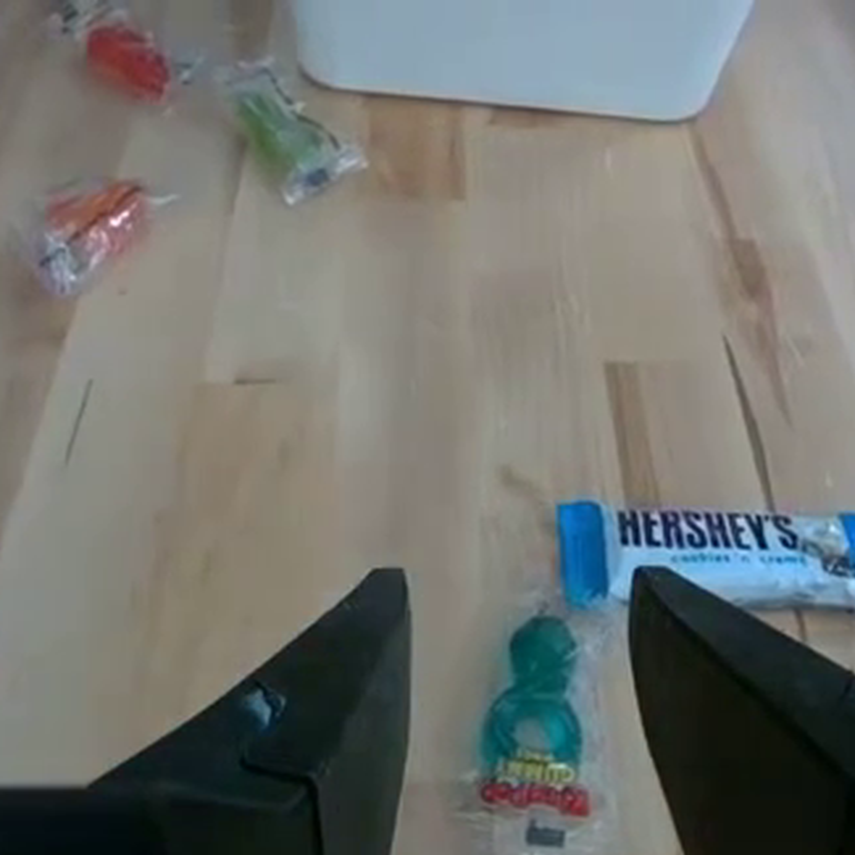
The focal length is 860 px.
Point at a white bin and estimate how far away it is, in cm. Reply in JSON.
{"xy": [609, 56], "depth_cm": 33.9}
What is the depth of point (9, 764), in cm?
20.4
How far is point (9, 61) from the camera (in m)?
0.36
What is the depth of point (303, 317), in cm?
29.0
